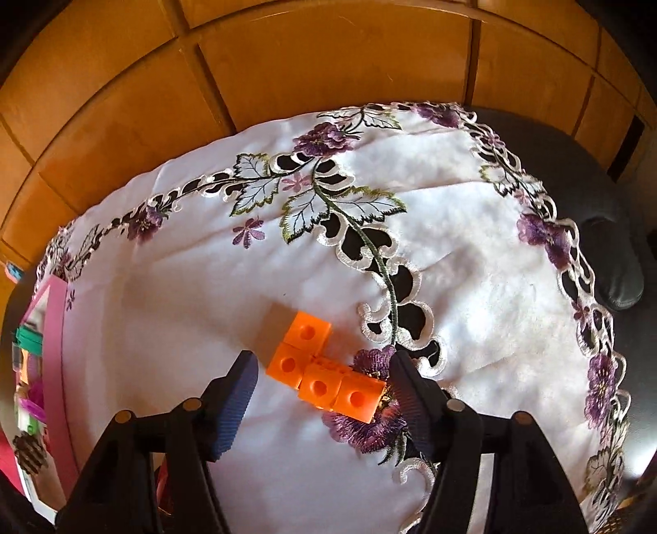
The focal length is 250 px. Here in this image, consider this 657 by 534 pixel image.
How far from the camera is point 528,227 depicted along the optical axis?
0.15m

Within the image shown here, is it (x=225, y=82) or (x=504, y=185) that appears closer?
(x=504, y=185)

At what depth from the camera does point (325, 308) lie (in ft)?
0.51

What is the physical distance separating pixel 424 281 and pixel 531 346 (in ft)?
0.29

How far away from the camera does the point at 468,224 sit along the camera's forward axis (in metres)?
0.16

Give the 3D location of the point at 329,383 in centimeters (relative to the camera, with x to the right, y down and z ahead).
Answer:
(0.3, 4.7, 11.5)

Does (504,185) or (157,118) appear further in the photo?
(157,118)

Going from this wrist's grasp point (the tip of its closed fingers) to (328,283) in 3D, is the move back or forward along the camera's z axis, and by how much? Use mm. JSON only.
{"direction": "forward", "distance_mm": 32}

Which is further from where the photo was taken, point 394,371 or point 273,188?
point 273,188

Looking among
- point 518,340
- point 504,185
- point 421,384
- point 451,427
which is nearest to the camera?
point 451,427

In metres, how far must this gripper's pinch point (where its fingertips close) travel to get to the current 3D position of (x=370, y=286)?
0.05

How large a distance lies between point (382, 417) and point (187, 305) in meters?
0.15

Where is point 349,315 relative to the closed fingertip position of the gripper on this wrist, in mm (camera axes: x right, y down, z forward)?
(15, -19, 20)

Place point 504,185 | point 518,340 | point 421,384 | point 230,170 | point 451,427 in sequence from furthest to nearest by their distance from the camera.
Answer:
point 230,170, point 504,185, point 518,340, point 421,384, point 451,427

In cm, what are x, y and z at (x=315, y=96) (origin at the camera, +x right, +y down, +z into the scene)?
(-1.1, -26.5, 27.9)

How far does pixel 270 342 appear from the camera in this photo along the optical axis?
0.15m

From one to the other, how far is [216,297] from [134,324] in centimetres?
8.6

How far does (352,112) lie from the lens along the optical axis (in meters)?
0.24

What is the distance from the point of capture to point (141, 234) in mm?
211

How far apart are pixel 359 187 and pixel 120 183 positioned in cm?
42.3

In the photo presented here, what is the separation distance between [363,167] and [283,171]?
0.234ft

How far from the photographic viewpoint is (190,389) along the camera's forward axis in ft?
0.47

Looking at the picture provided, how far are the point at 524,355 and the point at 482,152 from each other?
0.657 ft

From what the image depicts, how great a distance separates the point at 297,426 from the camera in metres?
0.12

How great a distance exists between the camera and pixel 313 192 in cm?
19.4

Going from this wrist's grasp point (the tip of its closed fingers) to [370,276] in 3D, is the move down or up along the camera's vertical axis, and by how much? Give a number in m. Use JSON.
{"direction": "up", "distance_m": 0.043}

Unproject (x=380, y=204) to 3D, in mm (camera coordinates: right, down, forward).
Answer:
(43, -62, 180)
